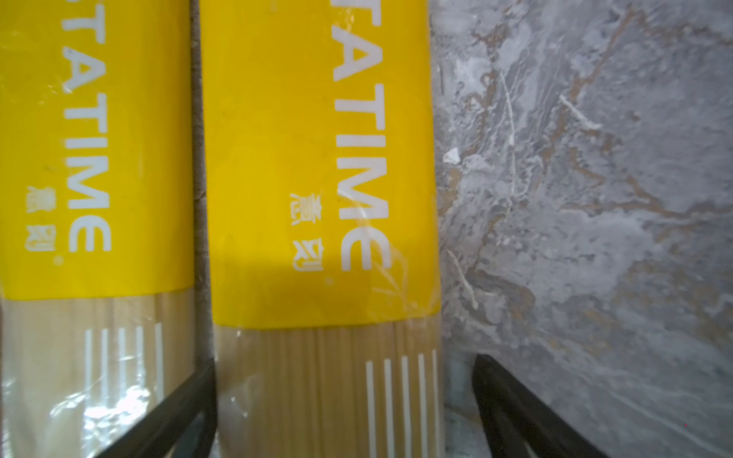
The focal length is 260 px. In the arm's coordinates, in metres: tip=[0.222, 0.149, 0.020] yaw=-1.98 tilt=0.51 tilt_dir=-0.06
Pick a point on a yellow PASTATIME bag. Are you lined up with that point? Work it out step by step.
Yellow PASTATIME bag: pixel (319, 118)
Going straight down, the gripper lands at: (345, 370)
Gap right in the image ≈ -0.005 m
Gap up in the image ≈ 0.081 m
Image right, in the arm's axes = (cos(yaw), sin(yaw)) = (cos(-1.98), sin(-1.98)) = (-0.398, -0.917)
Image up, in the arm's axes = (-sin(yaw), cos(yaw)) = (0.917, -0.398)
Move = gap right · image right + gap up · image up = -0.005 · (-0.398, -0.917) + 0.081 · (0.917, -0.398) = (0.076, -0.028) m
Target = tip + move = (0.222, 0.149) + (0.076, -0.028) = (0.298, 0.121) m
Distance to move = √(0.076² + (-0.028)²) = 0.081 m
Lined up (within 0.02 m)? 0.081 ≥ 0.02, so no
